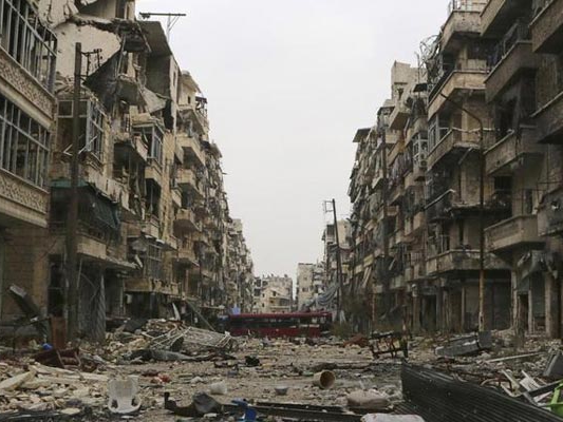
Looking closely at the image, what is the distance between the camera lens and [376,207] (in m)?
73.5

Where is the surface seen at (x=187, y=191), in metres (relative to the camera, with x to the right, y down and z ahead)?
(-7.77, -1.62, 64.61)

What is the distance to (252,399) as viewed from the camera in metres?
13.9

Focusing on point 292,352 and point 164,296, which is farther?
point 164,296

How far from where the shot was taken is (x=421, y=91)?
54.2 metres

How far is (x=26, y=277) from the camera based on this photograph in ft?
97.8

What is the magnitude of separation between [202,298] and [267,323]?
11.2 m

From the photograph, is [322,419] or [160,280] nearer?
[322,419]

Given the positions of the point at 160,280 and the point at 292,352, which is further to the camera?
the point at 160,280

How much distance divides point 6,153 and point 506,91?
69.9ft

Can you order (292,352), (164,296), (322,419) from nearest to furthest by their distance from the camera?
(322,419)
(292,352)
(164,296)

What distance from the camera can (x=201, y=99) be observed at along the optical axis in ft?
258

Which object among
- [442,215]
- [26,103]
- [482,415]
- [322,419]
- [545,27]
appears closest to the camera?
[482,415]

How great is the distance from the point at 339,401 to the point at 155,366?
12435 mm

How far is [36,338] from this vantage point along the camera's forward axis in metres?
26.9

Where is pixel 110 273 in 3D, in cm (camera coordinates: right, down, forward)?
(-923, 340, 4230)

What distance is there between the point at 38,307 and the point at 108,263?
304 inches

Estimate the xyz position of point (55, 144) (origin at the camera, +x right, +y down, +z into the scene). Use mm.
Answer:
(-8944, -2656, 31081)

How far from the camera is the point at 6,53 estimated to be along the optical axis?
20.4m

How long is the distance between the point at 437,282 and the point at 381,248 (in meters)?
19.9

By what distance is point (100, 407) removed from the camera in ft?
40.1

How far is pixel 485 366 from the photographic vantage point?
68.8ft

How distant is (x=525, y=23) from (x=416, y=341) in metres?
16.4
